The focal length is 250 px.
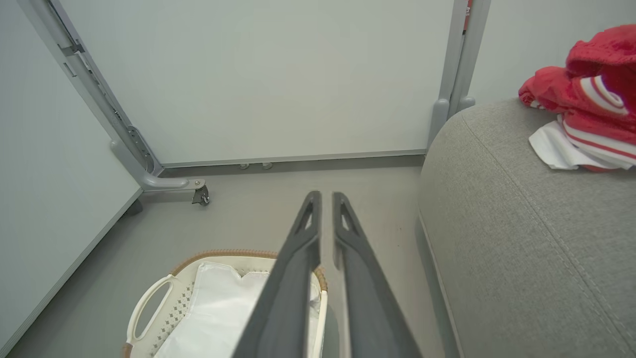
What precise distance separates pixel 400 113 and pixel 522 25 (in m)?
0.331

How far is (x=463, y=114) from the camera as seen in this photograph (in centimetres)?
41.5

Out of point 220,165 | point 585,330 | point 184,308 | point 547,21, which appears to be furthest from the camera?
point 220,165

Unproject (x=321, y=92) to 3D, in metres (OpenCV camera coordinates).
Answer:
(0.011, -0.238, 0.682)

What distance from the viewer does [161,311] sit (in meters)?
0.415

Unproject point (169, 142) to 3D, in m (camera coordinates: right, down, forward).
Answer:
(-0.510, -0.122, 0.833)

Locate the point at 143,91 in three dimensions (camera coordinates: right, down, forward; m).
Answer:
(-0.522, -0.261, 0.720)

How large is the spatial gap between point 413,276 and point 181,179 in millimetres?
737

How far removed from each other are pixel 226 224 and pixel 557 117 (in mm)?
749

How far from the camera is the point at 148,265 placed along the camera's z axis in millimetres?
657

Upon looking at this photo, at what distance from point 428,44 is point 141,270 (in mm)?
943

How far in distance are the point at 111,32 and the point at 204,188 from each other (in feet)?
1.609

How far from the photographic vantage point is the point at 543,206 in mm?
237

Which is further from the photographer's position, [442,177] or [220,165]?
[220,165]

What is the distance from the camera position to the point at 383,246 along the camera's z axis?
1.978ft

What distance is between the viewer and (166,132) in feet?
2.649

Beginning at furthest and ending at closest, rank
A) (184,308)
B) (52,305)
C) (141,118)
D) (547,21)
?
(141,118)
(52,305)
(547,21)
(184,308)

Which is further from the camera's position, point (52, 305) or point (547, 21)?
point (52, 305)

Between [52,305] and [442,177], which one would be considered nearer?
[442,177]

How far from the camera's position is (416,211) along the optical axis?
0.676 metres

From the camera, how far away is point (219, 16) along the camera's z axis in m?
0.583

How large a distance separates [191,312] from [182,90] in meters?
0.592

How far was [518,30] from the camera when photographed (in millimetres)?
549
